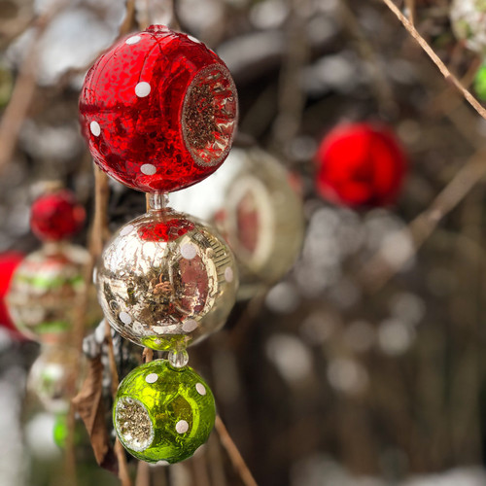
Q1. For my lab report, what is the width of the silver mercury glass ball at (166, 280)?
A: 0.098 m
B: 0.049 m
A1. B

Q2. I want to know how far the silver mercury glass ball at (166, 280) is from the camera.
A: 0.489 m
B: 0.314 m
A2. B

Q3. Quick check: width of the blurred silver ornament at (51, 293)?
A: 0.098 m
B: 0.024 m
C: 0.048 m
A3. C

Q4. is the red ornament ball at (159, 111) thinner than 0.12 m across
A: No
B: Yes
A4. B

